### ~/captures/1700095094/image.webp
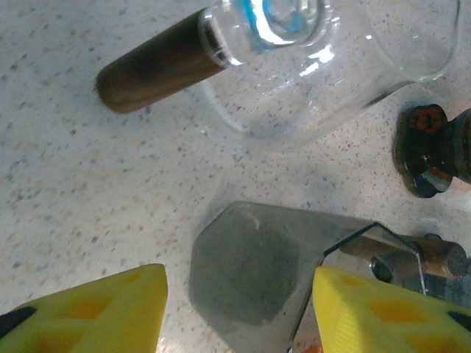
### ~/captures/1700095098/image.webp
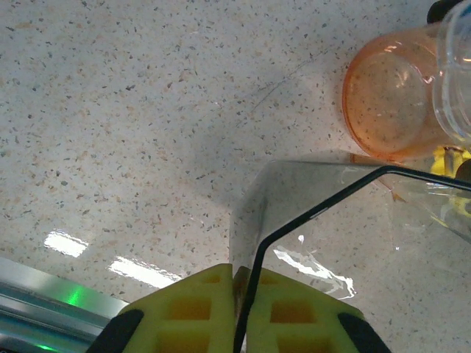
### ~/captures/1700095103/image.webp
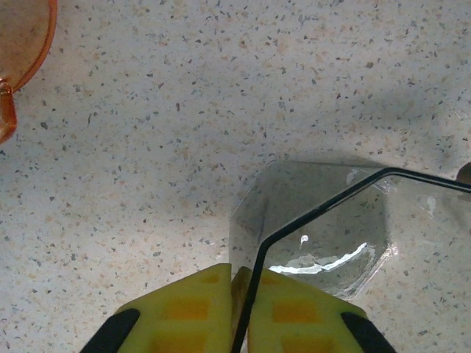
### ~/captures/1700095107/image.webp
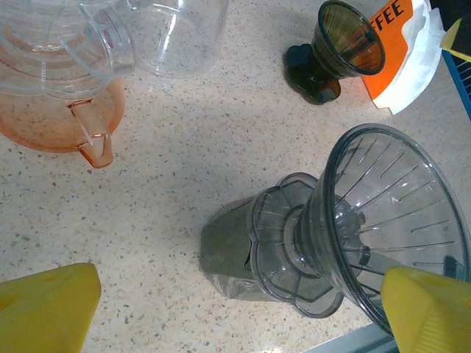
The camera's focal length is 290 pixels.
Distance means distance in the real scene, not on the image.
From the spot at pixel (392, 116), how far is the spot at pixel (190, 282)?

Estimated: 16.5 inches.

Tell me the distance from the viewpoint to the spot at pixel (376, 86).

Around 17.5 inches.

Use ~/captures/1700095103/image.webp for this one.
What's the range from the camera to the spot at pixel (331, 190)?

Depth: 6.2 inches.

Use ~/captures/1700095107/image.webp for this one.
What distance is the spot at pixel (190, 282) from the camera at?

Somewhere near 9.9 inches.

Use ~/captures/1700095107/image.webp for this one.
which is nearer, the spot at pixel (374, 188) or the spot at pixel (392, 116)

Closer: the spot at pixel (374, 188)

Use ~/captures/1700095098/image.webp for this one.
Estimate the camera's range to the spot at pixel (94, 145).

The depth is 7.5 inches.

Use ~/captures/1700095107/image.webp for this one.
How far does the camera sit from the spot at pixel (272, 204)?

Somewhere near 7.6 inches.

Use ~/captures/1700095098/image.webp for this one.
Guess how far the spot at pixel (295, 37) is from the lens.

Depth: 8.7 inches.

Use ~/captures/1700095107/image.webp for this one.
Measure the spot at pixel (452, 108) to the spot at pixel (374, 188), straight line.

Roughly 22.1 inches.

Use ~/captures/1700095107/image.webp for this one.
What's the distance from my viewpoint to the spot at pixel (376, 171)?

6.8 inches or so.

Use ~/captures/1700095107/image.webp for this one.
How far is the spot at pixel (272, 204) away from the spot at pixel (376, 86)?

Just about 14.1 inches.

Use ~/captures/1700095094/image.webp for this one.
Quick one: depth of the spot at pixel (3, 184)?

5.3 inches, roughly.

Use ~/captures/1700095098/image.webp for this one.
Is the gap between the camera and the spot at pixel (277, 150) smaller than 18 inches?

Yes

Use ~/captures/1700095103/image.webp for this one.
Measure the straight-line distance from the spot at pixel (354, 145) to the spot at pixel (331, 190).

Looks like 1.1 inches.

